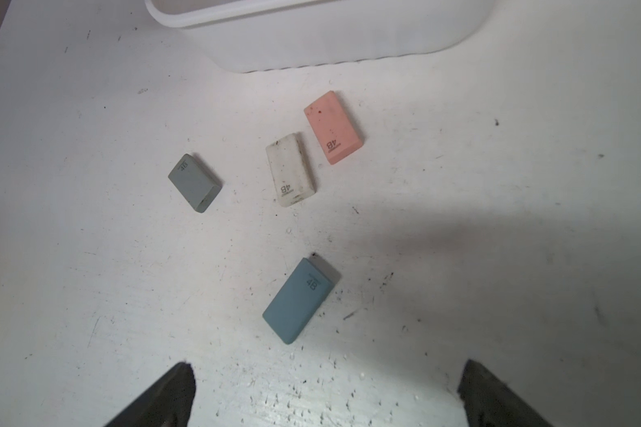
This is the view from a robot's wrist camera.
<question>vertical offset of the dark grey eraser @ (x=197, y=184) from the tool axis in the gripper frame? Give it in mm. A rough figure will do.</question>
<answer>up: 15 mm</answer>
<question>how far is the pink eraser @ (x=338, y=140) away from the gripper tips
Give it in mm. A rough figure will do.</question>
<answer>approximately 134 mm</answer>
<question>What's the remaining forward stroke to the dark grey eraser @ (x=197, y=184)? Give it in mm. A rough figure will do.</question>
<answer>approximately 141 mm</answer>
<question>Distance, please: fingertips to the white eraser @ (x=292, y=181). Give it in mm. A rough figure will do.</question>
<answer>approximately 122 mm</answer>
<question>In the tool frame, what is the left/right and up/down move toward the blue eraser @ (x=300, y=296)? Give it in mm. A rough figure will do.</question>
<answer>left: 16 mm, down: 27 mm</answer>
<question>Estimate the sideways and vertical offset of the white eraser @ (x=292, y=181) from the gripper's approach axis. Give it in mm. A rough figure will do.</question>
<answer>left: 24 mm, up: 26 mm</answer>
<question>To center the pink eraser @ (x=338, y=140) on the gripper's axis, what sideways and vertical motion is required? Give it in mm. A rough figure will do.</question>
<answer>right: 7 mm, up: 50 mm</answer>
